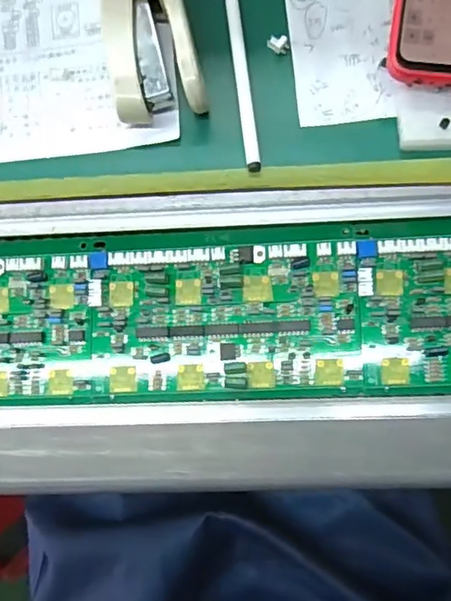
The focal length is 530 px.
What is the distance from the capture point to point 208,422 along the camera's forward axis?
0.29 m

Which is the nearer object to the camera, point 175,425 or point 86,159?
point 175,425

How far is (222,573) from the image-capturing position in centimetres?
41.7

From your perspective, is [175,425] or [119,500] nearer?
[175,425]

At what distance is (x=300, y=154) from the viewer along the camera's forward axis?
0.31 meters

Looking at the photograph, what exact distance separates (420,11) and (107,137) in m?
0.19

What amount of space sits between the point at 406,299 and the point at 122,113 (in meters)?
0.19

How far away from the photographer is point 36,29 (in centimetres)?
33.5

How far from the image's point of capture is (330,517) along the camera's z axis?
43.1 centimetres

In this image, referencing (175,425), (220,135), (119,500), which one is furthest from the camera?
(119,500)

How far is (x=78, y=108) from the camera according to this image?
12.79 inches

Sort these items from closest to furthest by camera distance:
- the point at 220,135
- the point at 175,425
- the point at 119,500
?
1. the point at 175,425
2. the point at 220,135
3. the point at 119,500

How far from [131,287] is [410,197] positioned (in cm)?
16.8

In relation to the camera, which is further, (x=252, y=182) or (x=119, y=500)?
(x=119, y=500)

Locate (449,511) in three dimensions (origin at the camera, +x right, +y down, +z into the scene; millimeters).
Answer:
(447, 422, 1053)

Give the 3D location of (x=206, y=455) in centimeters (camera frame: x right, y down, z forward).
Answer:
(-1.0, 8.5, 28.9)

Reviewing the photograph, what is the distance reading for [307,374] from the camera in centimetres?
30.1

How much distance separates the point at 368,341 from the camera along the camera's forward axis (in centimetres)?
30.2

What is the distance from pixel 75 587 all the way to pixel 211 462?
210mm

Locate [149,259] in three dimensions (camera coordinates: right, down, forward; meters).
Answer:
(-0.045, -0.024, 0.313)

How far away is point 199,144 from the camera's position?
0.32 meters

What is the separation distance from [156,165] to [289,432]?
17.0 centimetres

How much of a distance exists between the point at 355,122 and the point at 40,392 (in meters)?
0.24
